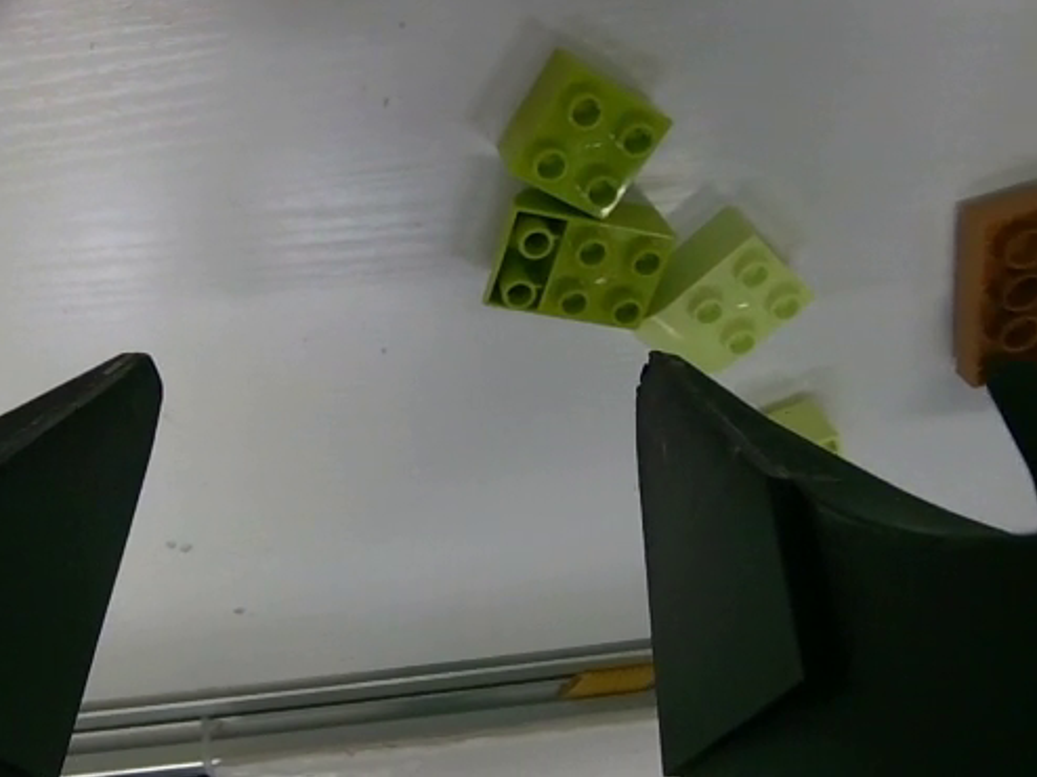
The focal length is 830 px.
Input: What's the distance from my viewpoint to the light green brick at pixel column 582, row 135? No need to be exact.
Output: Looks like 0.21 m.
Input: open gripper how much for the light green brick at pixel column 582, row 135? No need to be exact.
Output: 0.03 m
